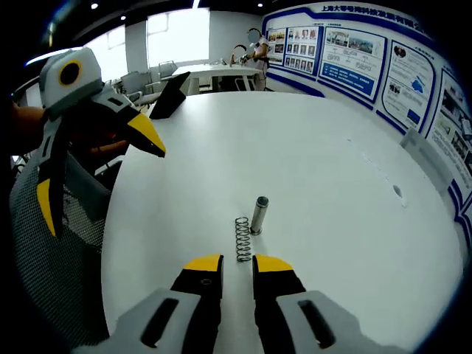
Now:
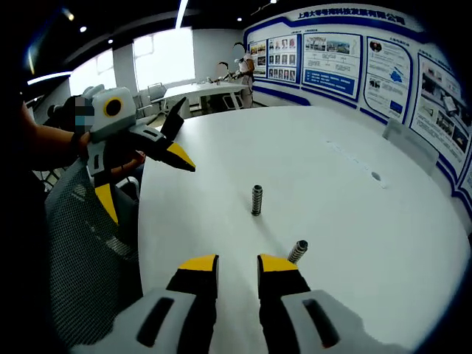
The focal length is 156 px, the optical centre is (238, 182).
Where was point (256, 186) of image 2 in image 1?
[260, 197]
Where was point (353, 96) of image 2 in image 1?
[371, 97]
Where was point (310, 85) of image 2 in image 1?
[327, 79]
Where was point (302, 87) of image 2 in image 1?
[319, 80]
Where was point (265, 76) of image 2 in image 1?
[281, 64]
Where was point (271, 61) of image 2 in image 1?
[289, 50]
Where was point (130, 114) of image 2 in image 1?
[93, 80]
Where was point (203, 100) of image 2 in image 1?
[215, 81]
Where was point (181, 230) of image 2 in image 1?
[152, 240]
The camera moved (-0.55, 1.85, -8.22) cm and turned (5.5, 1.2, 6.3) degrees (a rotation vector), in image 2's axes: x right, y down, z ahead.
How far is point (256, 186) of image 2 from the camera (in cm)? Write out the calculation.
Match in image 1: (260, 197)
Lens distortion: small
Without the rotation = (260, 197) rotated by (-5.5, -1.2, -6.3) degrees = (259, 210)
Disparity in y = 210 − 186 = 24 px
Pixels from centre = 210 − 182 = 28 px
Depth = (focal length × move down − pixels from centre × move ahead) ÷ disparity = (156 × 1.85 − 28 × (-8.22)) ÷ 24 = (288.6 − (-230.16)) ÷ 24 = 518.76 ÷ 24 = 21.6 cm
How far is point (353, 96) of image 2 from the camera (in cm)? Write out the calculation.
Match in image 1: (371, 97)
Lens distortion: too large to triangulate
Depth ≈ 144.4 cm
